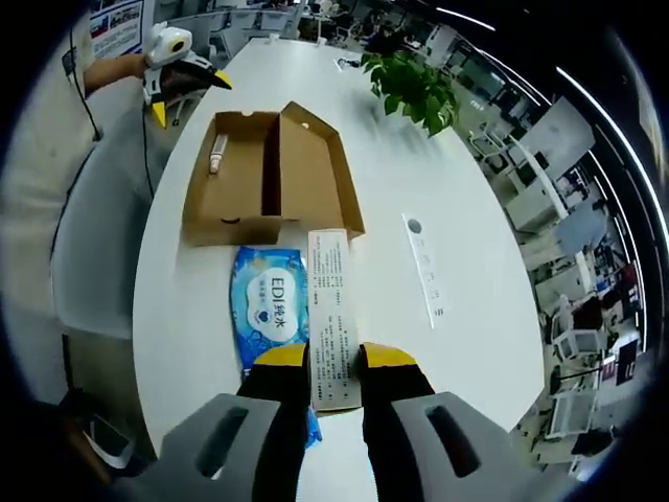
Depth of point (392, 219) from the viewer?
49.7 cm
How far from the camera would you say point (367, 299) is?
39.1 cm
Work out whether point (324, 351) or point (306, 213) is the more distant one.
point (306, 213)
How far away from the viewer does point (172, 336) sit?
25.9 cm
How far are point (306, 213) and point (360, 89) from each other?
82.1 cm
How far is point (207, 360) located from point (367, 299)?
29.5 cm
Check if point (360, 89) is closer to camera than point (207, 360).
no
